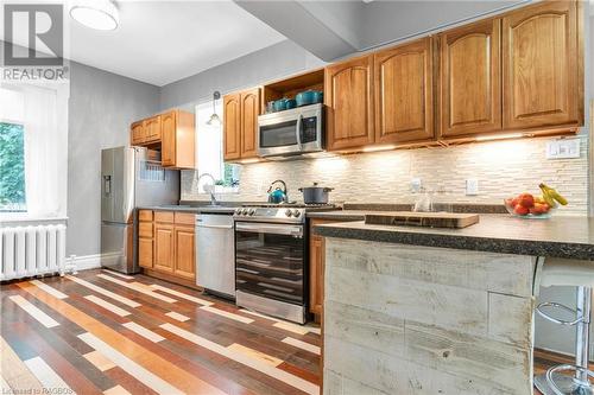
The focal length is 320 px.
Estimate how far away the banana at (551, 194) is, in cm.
190.3
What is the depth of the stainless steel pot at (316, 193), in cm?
303.5
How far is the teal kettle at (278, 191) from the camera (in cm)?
335.2
